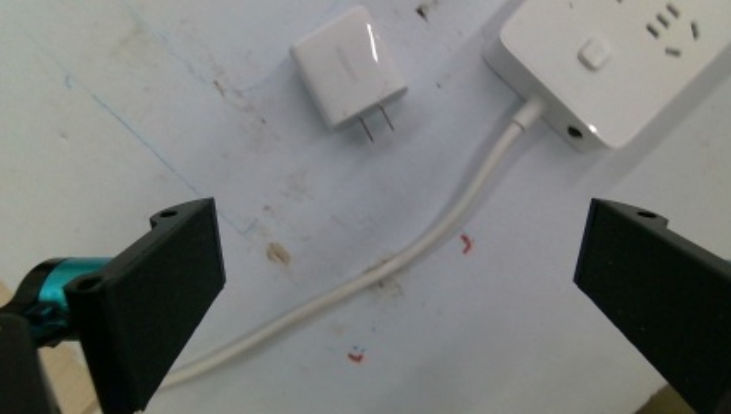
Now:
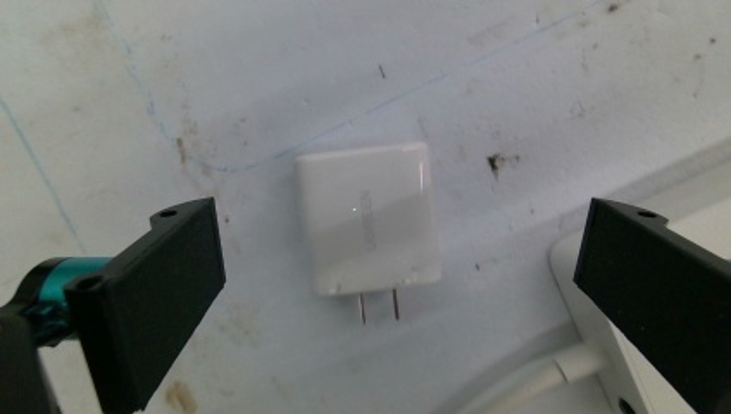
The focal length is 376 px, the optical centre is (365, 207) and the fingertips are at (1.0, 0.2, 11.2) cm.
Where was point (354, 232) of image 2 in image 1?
[340, 74]
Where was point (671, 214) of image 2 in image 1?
out of view
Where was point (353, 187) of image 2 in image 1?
[330, 47]
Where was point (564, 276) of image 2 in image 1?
[496, 63]
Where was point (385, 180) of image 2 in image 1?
[347, 35]
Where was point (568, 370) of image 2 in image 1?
[522, 121]
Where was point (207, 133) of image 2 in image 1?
[231, 70]
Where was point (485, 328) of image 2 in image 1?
[461, 125]
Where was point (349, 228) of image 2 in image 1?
[336, 74]
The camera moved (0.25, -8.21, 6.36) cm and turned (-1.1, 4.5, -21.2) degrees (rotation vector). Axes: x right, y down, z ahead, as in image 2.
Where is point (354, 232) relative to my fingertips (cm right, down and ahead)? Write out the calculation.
Match in image 1: (340, 74)
Lens distortion: small
Corrected for the turn = (340, 74) rotated by (1.1, -4.5, 21.2) degrees = (362, 60)
Parallax in y = 60 - 232 = -172 px
Pixels from centre = 60 - 207 = -147 px
Depth = (focal length · move down - pixels from centre · move ahead) / parallax = (376 · (-8.21) - (-147) · 6.36) / (-172) = (-3086.96 - (-934.92)) / (-172) = -2152.04 / (-172) = 12.5 cm
Right of the camera = (x - centre x) · depth / focal length = (354 - 365) · 12.5 / 376 = -0.4 cm
Down from the camera = (y - centre y) · depth / focal length = (232 - 207) · 12.5 / 376 = 0.8 cm
From the fingertips = (right, down, depth) - fingertips = (-0.4, 0.8, 12.5) - (1.0, 0.2, 11.2) = (-1.4, 0.6, 1.3) cm
Would the fingertips close on that exact spot? maybe
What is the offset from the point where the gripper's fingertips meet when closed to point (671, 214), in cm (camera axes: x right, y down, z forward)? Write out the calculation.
Match in image 1: out of view, so can't triangulate
Estimated depth ≈ 13.0 cm
Right of the camera = (x - centre x) · depth / focal length = (671 - 365) · 13.0 / 376 = 10.6 cm
Down from the camera = (y - centre y) · depth / focal length = (214 - 207) · 13.0 / 376 = 0.2 cm
From the fingertips = (right, down, depth) - fingertips = (10.6, 0.2, 13.0) - (1.0, 0.2, 11.2) = (9.6, 0.0, 1.8) cm
Would the fingertips close on that exact spot? no
